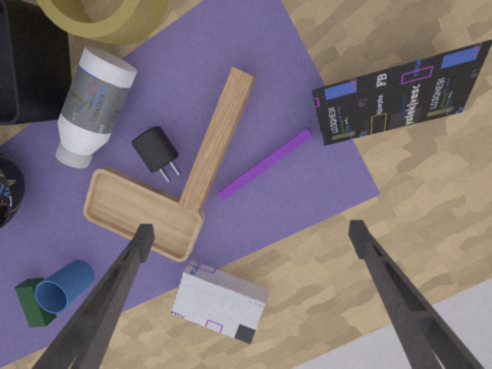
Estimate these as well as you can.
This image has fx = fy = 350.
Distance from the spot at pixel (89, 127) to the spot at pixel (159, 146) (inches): 2.4
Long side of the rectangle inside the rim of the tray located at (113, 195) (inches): 4.4
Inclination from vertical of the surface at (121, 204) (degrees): 90
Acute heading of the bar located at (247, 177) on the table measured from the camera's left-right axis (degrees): 38
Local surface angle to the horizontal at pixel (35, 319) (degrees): 0
